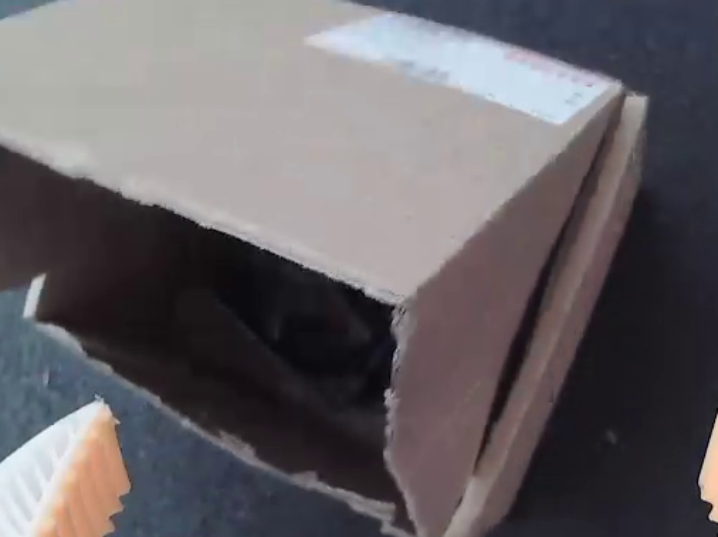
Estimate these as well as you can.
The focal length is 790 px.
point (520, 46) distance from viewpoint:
29.9 centimetres.
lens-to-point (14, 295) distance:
37.9 centimetres.
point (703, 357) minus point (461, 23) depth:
-4.6 centimetres.
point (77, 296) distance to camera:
24.4 centimetres.
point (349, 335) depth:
27.2 centimetres.
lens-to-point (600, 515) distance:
26.7 centimetres.
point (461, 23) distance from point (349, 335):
13.9 centimetres.
